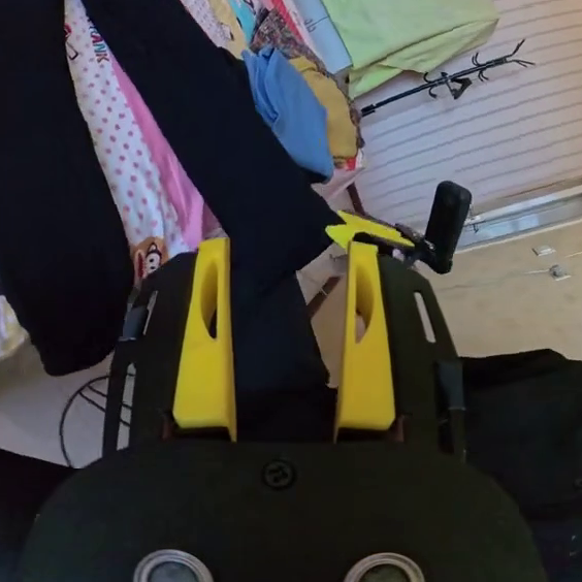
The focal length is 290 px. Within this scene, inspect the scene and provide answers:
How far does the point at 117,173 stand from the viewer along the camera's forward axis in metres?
0.303

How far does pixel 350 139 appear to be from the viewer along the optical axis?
2.642ft

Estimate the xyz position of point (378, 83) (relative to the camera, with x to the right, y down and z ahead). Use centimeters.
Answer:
(62.4, -144.4, 166.3)

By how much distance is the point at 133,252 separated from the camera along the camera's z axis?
1.069ft

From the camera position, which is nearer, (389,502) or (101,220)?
(389,502)

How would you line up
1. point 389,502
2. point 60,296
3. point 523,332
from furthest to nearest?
1. point 523,332
2. point 60,296
3. point 389,502

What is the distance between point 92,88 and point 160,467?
444mm

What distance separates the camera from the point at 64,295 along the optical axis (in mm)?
242

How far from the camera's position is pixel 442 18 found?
1.174 metres

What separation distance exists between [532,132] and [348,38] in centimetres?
157.6

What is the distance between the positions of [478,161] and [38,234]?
100.04 inches

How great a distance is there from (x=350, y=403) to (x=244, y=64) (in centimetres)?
58.5

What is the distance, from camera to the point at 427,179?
6.849 ft

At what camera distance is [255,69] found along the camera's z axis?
1.500 feet

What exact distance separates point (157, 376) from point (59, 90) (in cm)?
35.0

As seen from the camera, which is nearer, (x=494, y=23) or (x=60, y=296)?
(x=60, y=296)

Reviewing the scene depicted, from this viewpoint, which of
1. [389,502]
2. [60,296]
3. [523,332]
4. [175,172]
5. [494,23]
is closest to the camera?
[389,502]

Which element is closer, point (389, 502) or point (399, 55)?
point (389, 502)

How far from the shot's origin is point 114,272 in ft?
0.930

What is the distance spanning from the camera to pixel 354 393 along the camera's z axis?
0.071 meters

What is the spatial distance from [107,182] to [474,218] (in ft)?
6.035

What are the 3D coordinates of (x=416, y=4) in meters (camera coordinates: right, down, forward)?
(0.821, -1.796, 1.170)

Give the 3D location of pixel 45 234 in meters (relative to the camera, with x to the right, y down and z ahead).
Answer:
(-0.233, -0.044, 0.216)
